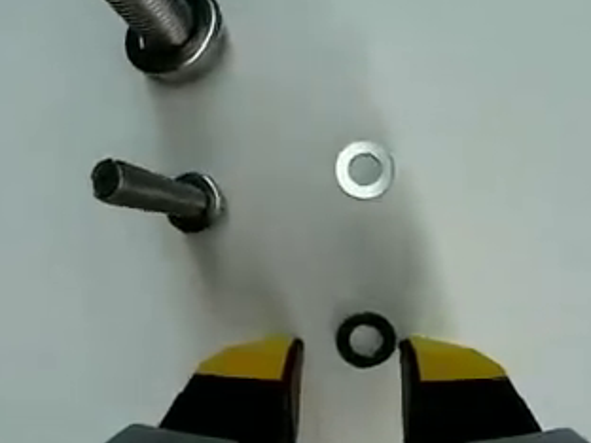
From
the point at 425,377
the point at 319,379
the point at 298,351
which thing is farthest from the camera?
the point at 319,379

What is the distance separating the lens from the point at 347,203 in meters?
0.13

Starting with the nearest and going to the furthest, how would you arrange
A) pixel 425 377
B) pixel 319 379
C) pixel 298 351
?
pixel 425 377 < pixel 298 351 < pixel 319 379

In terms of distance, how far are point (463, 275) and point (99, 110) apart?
15.1 cm

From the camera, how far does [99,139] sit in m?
0.14

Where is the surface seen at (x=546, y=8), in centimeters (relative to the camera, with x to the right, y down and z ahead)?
(10.2, -8.5, 12.3)

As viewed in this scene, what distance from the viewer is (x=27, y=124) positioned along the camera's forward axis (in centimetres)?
15.0

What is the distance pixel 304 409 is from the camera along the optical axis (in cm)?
13.0

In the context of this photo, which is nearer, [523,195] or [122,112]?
[523,195]

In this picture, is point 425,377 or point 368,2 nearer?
point 425,377

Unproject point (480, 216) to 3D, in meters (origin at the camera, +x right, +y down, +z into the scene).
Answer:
(0.062, 0.000, 0.125)

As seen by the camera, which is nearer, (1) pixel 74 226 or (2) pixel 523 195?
(2) pixel 523 195

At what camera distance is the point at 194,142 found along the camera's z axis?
138mm

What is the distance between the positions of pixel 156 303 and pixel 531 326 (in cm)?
13.4

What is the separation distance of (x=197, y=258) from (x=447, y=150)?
0.09 meters

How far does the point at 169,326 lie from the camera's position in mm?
137

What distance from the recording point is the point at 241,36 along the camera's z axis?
0.14 m

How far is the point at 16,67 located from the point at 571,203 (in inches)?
9.97

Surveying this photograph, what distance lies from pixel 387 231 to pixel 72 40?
0.16 metres

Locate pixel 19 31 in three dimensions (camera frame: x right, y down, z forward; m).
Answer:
(-0.149, -0.092, 0.156)

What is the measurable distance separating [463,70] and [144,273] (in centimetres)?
13.7

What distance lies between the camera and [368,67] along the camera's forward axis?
13.1cm

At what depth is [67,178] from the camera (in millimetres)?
145
